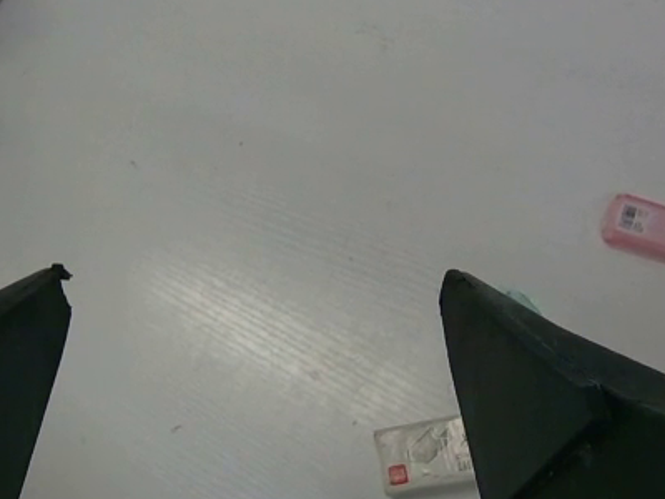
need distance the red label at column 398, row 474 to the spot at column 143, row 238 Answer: 209 mm
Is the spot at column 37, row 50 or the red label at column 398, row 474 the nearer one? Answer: the red label at column 398, row 474
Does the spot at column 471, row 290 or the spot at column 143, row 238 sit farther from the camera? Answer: the spot at column 143, row 238
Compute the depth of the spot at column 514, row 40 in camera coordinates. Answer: 403 mm
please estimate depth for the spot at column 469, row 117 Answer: 391 mm
